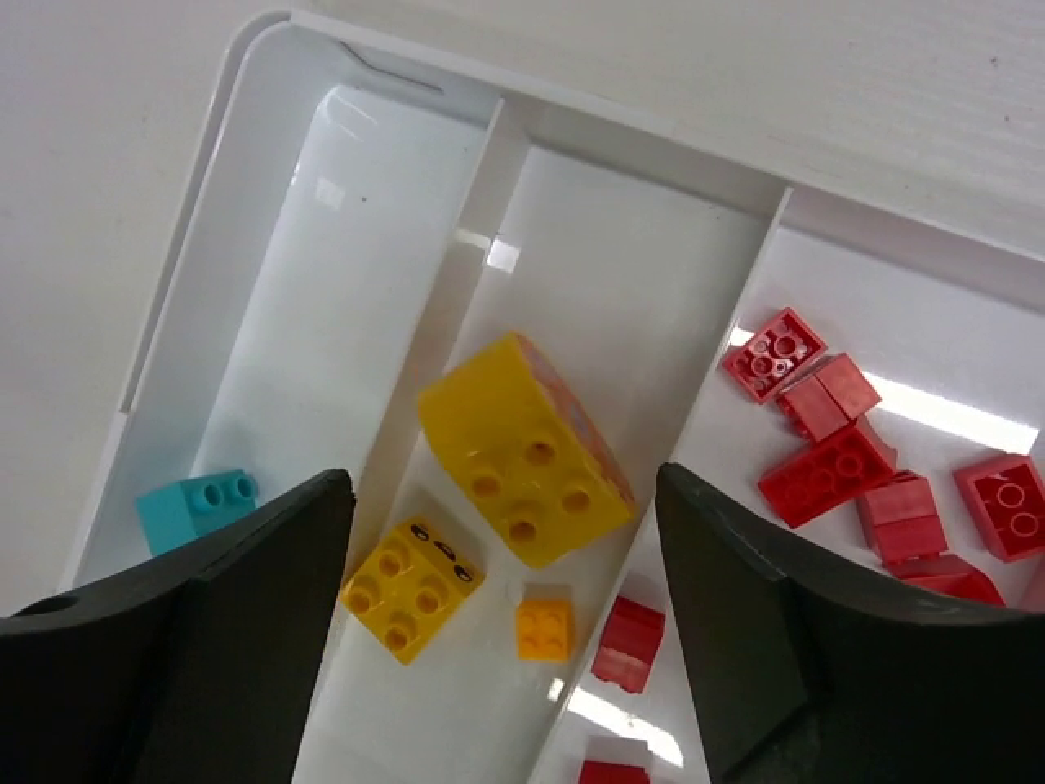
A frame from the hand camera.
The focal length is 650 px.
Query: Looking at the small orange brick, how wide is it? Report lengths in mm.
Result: 17
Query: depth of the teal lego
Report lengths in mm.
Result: 203
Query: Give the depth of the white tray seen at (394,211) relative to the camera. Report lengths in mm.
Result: 216
